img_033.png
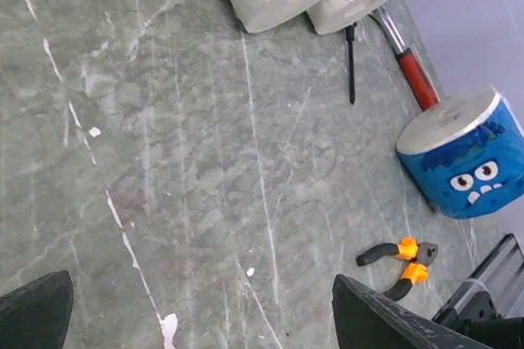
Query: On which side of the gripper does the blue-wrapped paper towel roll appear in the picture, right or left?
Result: Right
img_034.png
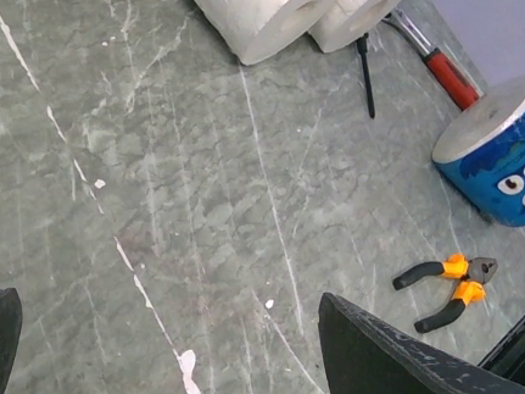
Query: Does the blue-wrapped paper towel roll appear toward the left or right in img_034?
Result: Right
